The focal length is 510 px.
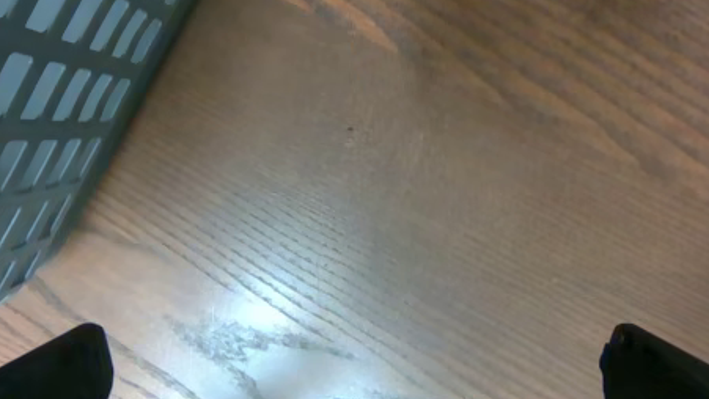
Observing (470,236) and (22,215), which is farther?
(470,236)

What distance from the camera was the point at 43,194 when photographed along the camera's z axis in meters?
0.254

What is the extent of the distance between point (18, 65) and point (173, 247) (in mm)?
171

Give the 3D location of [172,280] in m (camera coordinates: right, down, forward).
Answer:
(-0.118, 0.052, 0.333)

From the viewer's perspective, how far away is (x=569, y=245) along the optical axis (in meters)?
0.315

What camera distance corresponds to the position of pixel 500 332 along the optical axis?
32.2cm

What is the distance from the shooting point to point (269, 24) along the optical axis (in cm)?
31.6

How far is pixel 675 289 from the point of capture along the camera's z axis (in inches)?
12.30

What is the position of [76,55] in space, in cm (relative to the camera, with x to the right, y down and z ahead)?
(-11.8, -6.1, 21.1)

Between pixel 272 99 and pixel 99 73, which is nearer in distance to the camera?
pixel 99 73

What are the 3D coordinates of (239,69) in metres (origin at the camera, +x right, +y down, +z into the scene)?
(-0.073, -0.082, 0.319)

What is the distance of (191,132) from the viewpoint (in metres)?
0.324

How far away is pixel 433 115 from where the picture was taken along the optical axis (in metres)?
0.314

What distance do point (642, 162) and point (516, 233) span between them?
0.284ft

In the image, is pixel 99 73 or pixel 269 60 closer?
pixel 99 73

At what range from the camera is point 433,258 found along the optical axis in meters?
0.321

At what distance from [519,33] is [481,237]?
127 millimetres

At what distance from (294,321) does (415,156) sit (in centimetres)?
13.0

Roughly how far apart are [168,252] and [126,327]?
0.192ft

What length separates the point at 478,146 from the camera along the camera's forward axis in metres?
0.314

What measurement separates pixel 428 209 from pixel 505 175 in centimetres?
5.2
